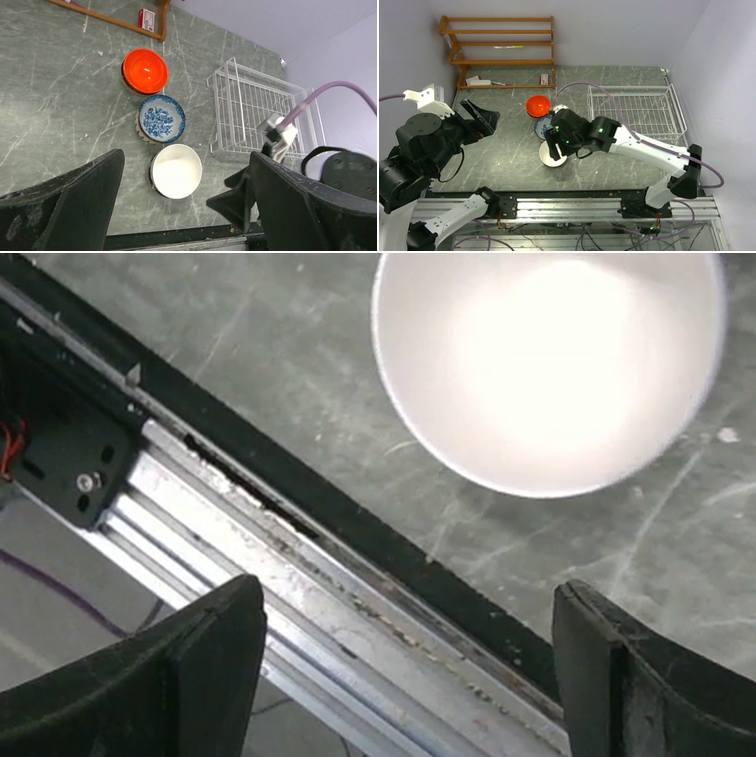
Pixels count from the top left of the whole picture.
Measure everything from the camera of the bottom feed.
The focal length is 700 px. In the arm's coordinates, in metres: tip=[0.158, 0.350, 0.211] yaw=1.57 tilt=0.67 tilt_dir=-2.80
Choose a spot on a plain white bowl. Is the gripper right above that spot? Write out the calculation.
Plain white bowl: pixel (550, 308)
Spot straight below the gripper: (503, 479)
Error right in the picture ≈ 0.010 m
Error up in the picture ≈ 0.061 m
Picture right, in the arm's axes = (cos(yaw), sin(yaw)) = (cos(1.57), sin(1.57)) = (0.001, 1.000)
Picture up, in the arm's axes = (-sin(yaw), cos(yaw)) = (-1.000, 0.001)
Move = error right × picture right + error up × picture up = 0.010 × (0.001, 1.000) + 0.061 × (-1.000, 0.001) = (-0.061, 0.010) m
Target = tip + move = (0.158, 0.350) + (-0.061, 0.010) = (0.097, 0.360) m
Length of the move = √((-0.061)² + 0.010²) = 0.062 m
Lined up (within 0.02 m)? 0.062 ≥ 0.02, so no
